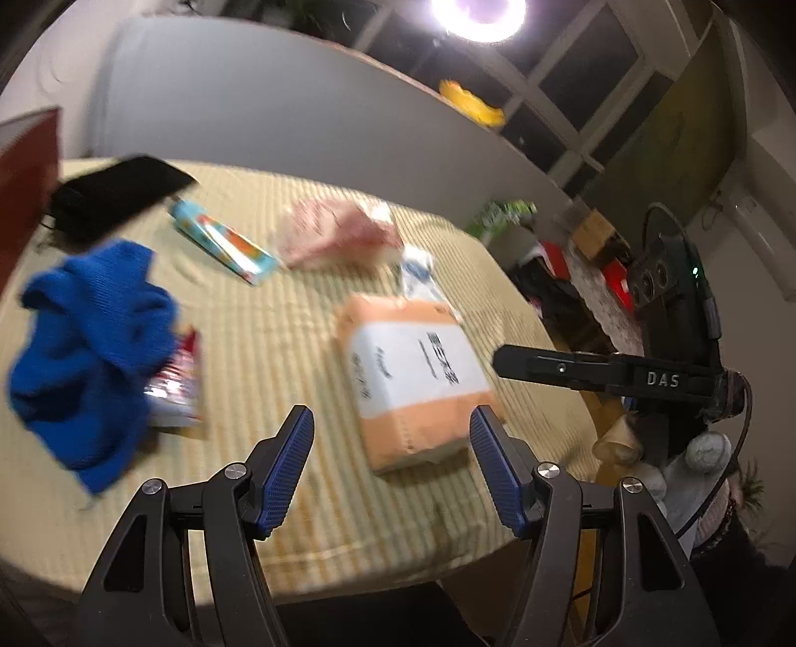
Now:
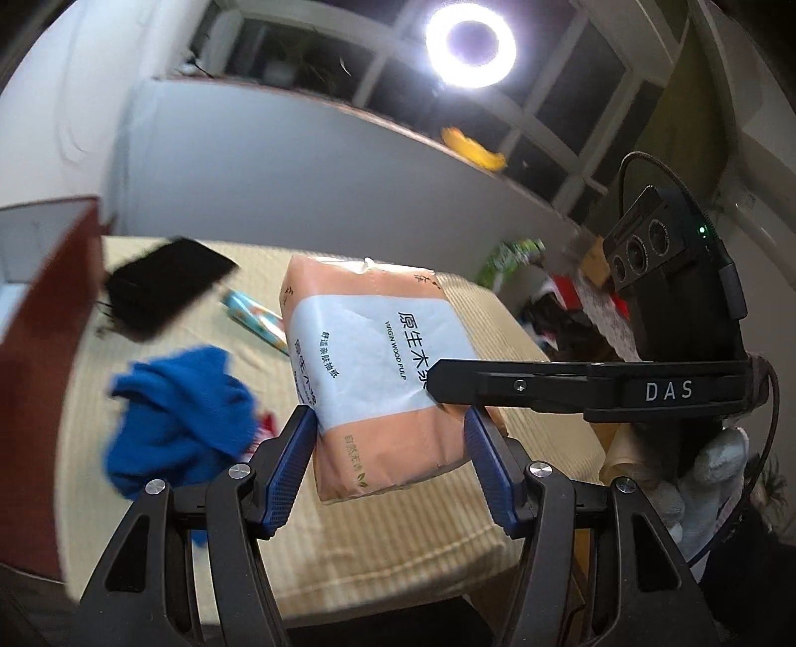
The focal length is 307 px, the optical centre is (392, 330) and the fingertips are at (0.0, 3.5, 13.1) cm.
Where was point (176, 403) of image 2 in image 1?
[76, 302]
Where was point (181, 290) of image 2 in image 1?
[130, 202]
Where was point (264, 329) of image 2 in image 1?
[209, 239]
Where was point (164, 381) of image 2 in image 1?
[70, 277]
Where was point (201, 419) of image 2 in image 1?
[99, 322]
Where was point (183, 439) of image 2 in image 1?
[78, 349]
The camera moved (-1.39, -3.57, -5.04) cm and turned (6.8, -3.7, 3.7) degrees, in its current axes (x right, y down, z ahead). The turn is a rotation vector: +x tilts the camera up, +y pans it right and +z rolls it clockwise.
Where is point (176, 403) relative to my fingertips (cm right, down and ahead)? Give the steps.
Same point in image 1: (76, 302)
Lens distortion: too large to triangulate
Depth by eye ≈ 14.1 cm
Right of the camera ≈ -12.4 cm
Down from the camera ≈ 4.2 cm
From the fingertips = (right, down, depth) − fingertips = (-12.4, 4.2, 14.1) − (0.0, 3.5, 13.1) = (-12.4, 0.7, 1.0) cm
Between the fingers? no
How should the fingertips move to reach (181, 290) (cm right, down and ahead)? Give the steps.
Same point in image 1: (130, 202)
Lens distortion: too large to triangulate
Depth by eye ≈ 24.5 cm
Right of the camera ≈ -20.4 cm
Down from the camera ≈ -3.9 cm
From the fingertips = (right, down, depth) − fingertips = (-20.4, -3.9, 24.5) − (0.0, 3.5, 13.1) = (-20.4, -7.4, 11.4) cm
Between the fingers? no
